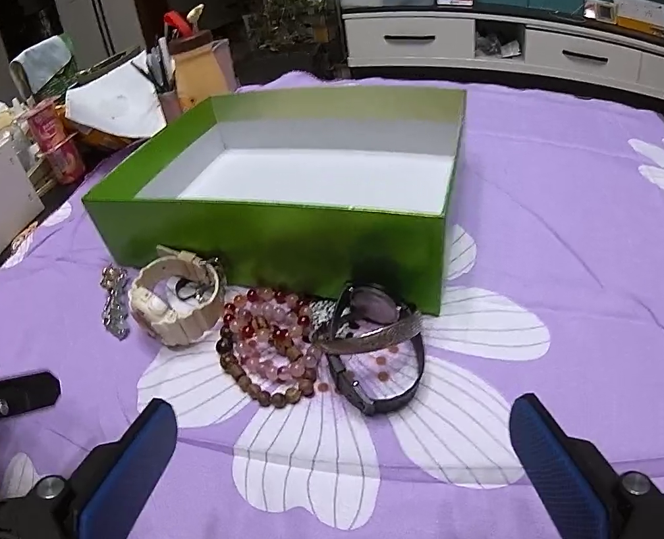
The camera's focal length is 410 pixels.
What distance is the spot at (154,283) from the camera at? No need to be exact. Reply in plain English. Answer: I'd estimate 0.28 m.
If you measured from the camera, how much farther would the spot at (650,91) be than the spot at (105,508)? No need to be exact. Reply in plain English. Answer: I'd say 1.32 m.
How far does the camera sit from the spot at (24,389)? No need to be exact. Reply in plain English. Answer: The depth is 0.14 m.
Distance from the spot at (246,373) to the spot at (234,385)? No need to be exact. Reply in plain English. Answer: Looks like 0.01 m.
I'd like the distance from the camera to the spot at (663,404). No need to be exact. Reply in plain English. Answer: 0.17 m from the camera.
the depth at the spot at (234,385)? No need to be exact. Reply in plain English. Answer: I'd say 0.23 m.
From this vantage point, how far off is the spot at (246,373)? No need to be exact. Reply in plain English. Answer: It's 0.23 m away.
